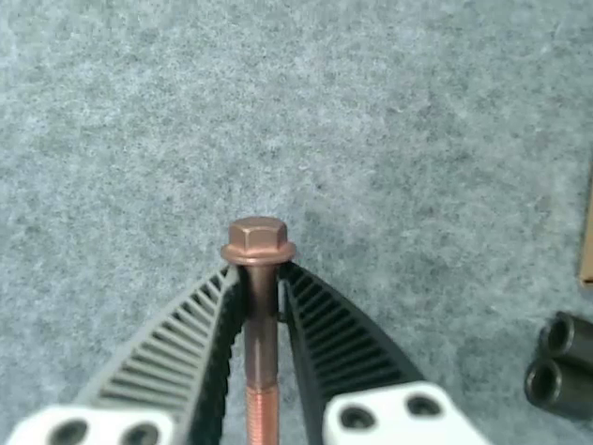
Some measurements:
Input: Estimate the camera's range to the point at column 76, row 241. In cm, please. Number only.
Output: 16.2
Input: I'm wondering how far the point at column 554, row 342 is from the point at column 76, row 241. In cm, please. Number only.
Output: 17.6
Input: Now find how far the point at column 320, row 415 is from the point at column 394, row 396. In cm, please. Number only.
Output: 1.4
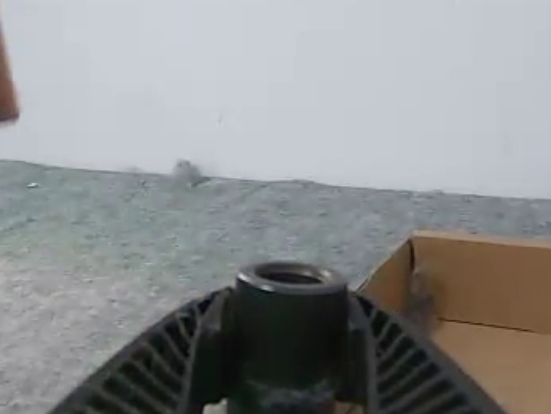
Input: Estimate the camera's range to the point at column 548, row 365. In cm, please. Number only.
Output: 27.9
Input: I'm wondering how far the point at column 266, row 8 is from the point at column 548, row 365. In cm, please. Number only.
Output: 30.2
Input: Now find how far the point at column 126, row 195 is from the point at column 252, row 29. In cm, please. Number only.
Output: 15.9
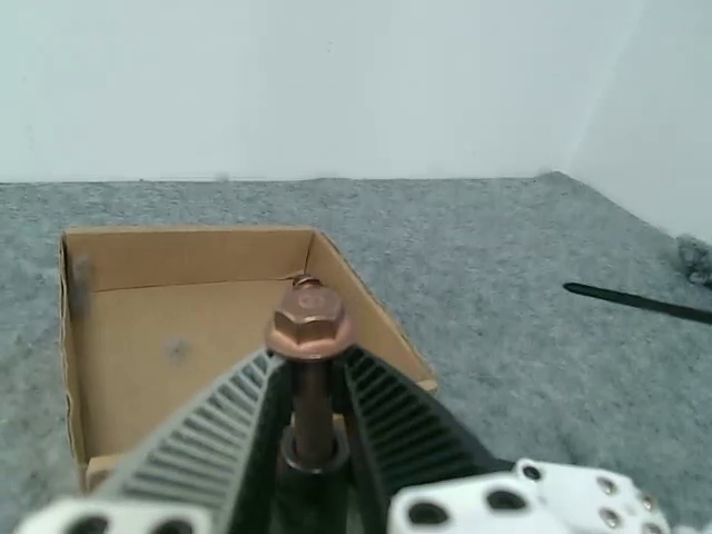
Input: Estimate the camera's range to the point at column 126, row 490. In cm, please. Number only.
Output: 7.6
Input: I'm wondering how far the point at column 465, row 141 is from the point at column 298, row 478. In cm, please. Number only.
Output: 63.3
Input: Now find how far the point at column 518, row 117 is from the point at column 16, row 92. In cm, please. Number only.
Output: 59.7
